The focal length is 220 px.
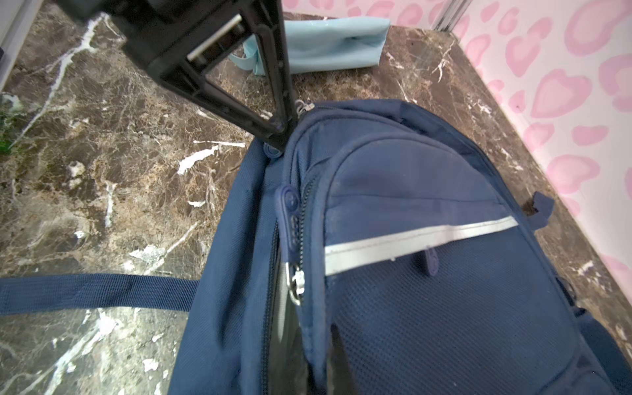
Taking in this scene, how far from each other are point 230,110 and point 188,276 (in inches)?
5.89

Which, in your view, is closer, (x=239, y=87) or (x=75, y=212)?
(x=75, y=212)

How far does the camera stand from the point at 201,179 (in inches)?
9.31

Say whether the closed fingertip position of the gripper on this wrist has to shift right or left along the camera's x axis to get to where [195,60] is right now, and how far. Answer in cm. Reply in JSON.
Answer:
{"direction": "left", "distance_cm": 5.1}

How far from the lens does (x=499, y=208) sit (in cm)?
21.4

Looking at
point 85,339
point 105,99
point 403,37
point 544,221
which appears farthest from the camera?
point 403,37

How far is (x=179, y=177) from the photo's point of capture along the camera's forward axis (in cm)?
23.2

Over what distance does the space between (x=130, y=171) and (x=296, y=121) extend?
0.194 m

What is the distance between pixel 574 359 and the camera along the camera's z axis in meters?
0.170

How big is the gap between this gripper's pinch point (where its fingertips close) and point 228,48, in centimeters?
12.1

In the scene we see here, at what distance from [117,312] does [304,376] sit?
19.3 cm

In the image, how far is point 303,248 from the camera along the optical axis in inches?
3.54

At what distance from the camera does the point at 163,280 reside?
19.1 cm

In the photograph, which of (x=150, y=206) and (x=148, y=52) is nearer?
(x=148, y=52)

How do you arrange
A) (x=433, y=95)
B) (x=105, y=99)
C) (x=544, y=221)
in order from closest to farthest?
(x=105, y=99) < (x=544, y=221) < (x=433, y=95)

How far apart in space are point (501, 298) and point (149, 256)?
290 millimetres

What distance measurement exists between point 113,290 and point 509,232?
34.9cm

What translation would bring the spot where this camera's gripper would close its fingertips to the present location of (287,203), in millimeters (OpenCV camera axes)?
(-11, -48, 7)

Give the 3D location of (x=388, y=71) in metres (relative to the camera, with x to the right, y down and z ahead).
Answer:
(0.130, -0.207, 0.388)

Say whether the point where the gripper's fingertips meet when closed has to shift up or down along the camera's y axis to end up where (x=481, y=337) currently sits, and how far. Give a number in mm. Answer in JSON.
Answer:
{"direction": "down", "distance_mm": 35}

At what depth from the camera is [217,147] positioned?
256 millimetres

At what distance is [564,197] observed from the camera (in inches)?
14.59

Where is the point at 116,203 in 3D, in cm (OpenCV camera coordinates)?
(-18.6, 0.5, 20.9)

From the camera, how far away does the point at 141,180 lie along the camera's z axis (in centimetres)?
22.3

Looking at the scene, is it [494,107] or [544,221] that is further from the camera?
[494,107]

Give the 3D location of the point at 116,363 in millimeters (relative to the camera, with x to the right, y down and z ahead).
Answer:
(-148, 115, 165)

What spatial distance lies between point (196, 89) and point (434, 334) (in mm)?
178
